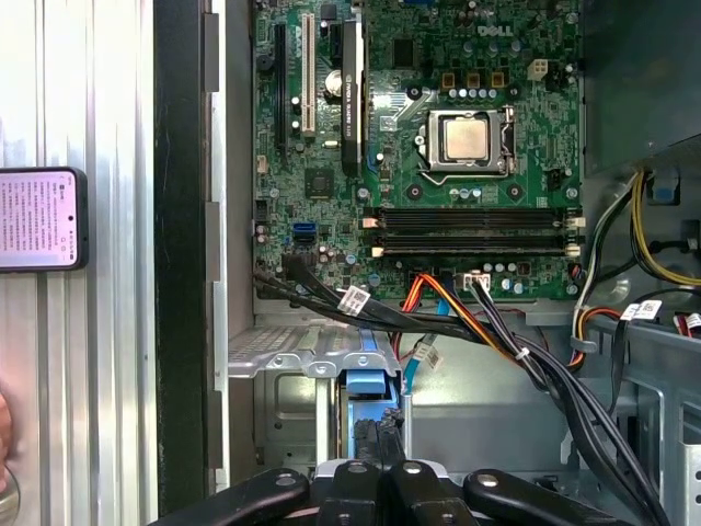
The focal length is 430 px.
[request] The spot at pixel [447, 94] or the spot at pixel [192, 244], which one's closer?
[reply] The spot at pixel [192, 244] is closest.
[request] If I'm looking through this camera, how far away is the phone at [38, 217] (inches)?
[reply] Somewhere near 13.0 inches.
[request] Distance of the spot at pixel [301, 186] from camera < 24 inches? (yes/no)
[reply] Yes
